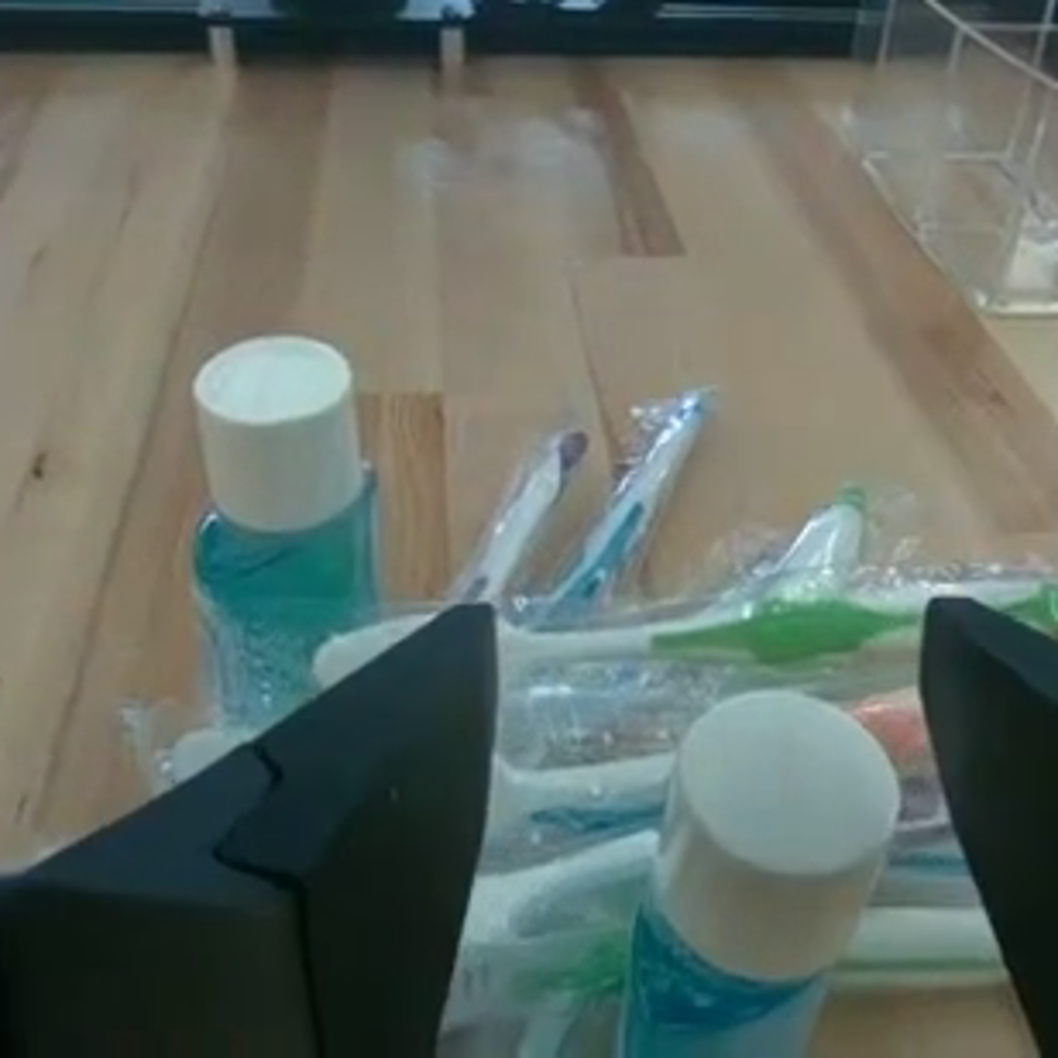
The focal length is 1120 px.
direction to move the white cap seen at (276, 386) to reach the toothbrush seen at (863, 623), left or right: right
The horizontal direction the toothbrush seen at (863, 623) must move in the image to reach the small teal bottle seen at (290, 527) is left.
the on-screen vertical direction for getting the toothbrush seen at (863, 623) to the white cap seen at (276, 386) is up
